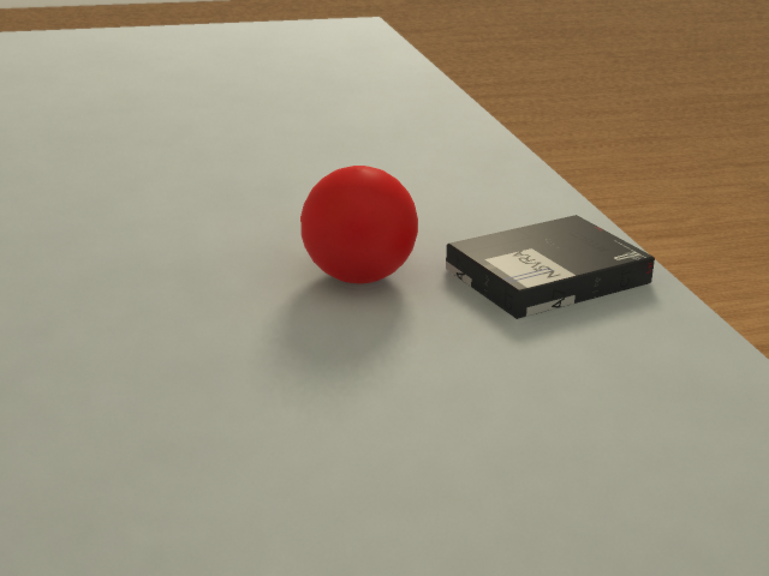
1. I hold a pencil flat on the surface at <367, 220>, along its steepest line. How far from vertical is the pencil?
Around 27 deg.
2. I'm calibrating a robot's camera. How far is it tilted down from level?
Around 26 deg.
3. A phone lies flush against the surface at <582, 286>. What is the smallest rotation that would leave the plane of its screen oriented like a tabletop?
Around 90 deg.
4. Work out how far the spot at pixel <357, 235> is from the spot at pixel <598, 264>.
Around 11.8 centimeters.
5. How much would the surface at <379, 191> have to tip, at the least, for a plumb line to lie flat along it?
Around 54 deg.
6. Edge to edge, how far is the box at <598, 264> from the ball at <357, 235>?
Around 1.8 centimeters.
